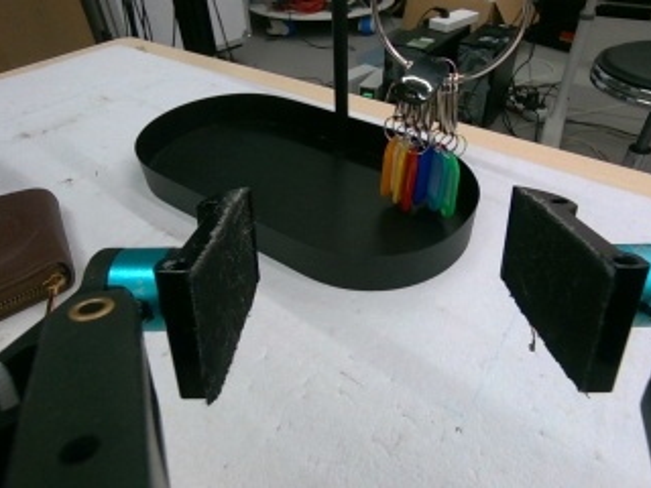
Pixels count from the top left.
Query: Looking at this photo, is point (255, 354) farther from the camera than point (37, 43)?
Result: no
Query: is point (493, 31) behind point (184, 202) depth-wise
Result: yes
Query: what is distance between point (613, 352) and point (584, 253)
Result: 2 centimeters
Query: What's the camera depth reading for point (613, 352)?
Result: 7 centimeters
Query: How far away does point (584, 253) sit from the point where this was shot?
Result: 8 centimeters
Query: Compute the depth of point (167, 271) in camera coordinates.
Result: 7 centimeters
